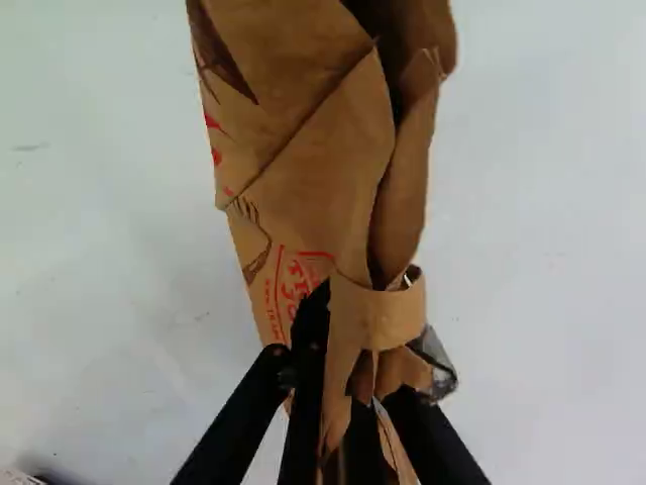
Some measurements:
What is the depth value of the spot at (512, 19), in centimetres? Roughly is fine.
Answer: 48
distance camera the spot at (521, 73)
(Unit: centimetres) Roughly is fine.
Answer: 50
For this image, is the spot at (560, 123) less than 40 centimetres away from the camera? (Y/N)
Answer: N.
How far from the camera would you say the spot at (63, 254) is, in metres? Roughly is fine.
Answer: 0.40
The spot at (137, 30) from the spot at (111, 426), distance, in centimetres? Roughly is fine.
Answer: 69
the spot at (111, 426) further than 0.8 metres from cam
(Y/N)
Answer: N.
